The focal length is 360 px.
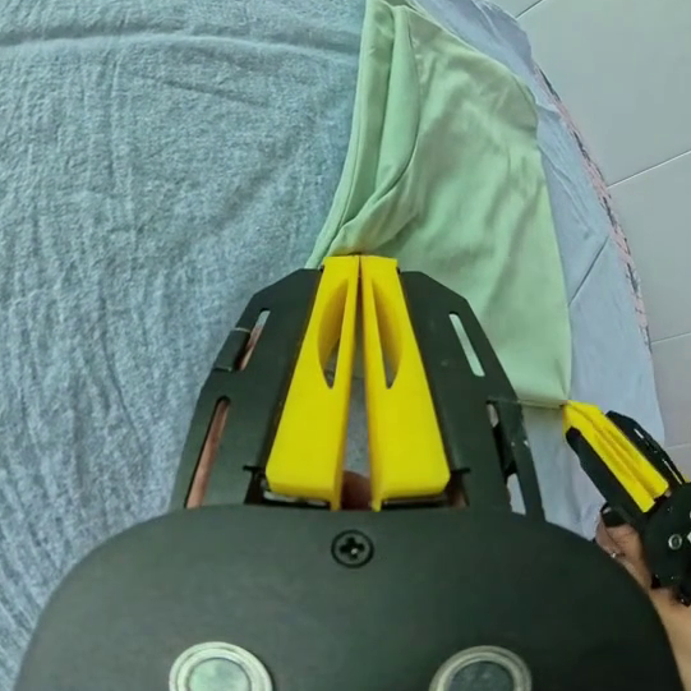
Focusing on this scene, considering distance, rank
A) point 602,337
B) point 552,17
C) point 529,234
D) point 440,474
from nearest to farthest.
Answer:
point 440,474
point 529,234
point 602,337
point 552,17

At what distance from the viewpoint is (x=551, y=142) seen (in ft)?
1.665

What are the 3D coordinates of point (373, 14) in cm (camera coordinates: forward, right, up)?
(20.9, 2.2, 26.3)

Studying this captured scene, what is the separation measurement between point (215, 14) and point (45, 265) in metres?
0.180

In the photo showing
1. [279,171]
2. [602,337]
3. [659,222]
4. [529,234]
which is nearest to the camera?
[279,171]

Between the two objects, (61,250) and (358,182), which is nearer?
(61,250)

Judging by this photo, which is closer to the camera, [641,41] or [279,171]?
[279,171]

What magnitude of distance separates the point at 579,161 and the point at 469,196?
64.7 cm

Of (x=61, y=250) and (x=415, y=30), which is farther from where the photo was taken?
(x=415, y=30)

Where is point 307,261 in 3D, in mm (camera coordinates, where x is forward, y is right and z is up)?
(171, -19, 41)

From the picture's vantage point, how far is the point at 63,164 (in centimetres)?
10.5

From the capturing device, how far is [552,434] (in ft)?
1.008

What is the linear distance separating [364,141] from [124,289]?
14.5 cm

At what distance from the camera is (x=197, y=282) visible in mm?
139

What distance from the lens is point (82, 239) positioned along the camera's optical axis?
0.112m

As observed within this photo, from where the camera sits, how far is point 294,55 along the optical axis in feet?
0.600

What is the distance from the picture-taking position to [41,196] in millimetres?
101

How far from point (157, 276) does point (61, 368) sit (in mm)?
51

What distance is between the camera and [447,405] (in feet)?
0.258

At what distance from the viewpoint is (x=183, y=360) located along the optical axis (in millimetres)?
133

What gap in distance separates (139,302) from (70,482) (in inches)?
2.83

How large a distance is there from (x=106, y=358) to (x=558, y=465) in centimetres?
36.9

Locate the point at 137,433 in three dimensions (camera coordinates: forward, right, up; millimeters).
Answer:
(120, -75, -35)
